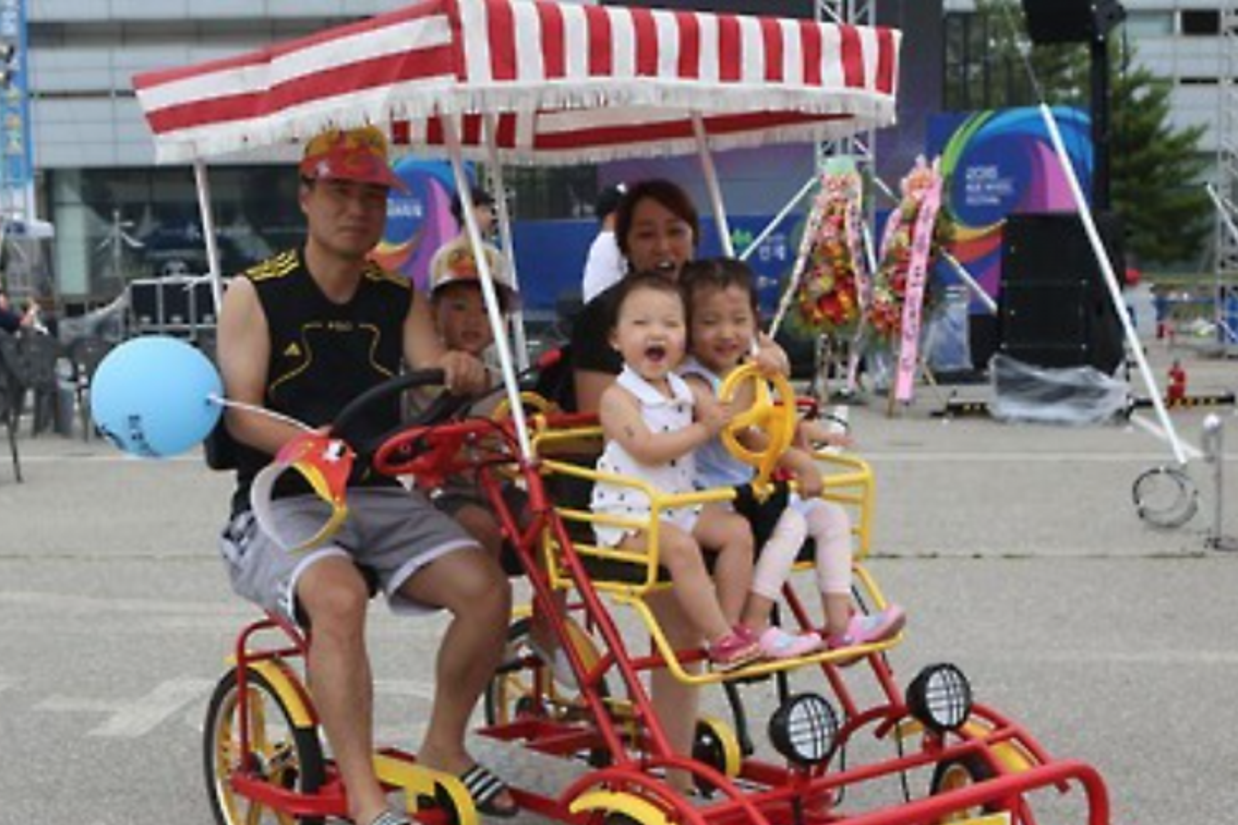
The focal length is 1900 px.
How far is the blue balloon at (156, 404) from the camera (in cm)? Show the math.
Opposite edges: (88, 397), (223, 397)
Physical size ≈ 32.6 cm
Size in the image = 223 − 88 = 135 px
Depth = focal length × physical size ÷ size in the image = 1900 × 32.6 ÷ 135 = 458.8 cm
